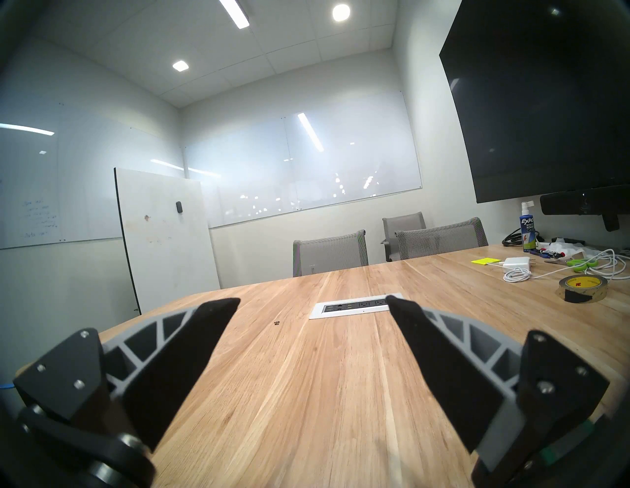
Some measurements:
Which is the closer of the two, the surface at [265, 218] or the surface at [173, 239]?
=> surface at [173, 239]
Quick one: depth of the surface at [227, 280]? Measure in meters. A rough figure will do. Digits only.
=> 3.2
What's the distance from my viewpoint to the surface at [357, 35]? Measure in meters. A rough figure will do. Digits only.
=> 2.4
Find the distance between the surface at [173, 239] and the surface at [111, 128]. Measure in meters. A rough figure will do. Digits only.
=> 1.3
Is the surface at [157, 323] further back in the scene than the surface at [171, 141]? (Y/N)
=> N.
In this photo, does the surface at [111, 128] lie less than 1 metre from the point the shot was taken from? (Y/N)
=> N.
